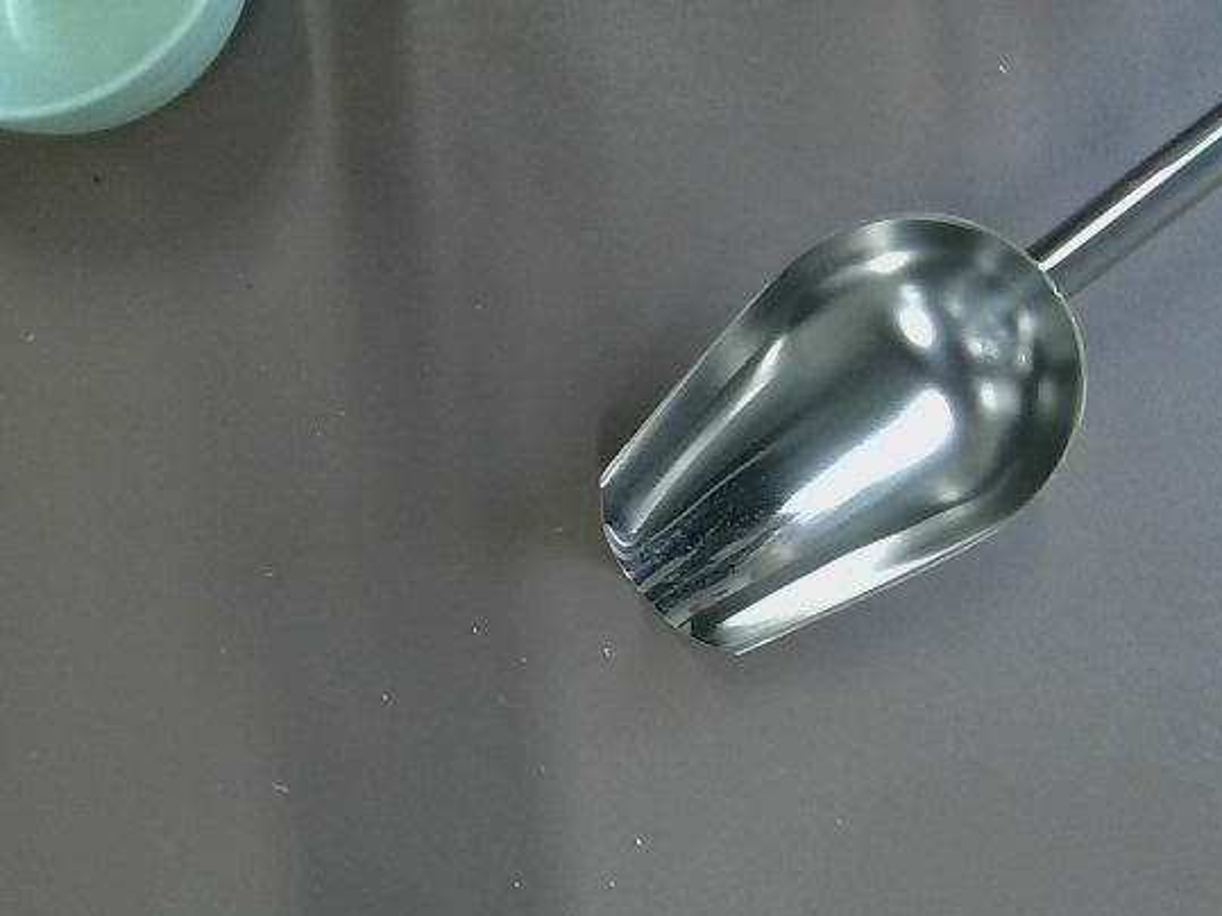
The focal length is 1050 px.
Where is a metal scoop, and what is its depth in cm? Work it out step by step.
Location: (853, 434)
Edge pixels: (920, 216), (1047, 483)
Apparent span = √((1047 − 920)² + (483 − 216)²) = 296 px
Real span ≈ 8.3 cm
Distance from the camera = focal length × real span / apparent span = 1050 × 8.3 / 296 = 29.4 cm
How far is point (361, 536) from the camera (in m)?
0.350
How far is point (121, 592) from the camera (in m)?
0.355
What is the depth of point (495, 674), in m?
0.347
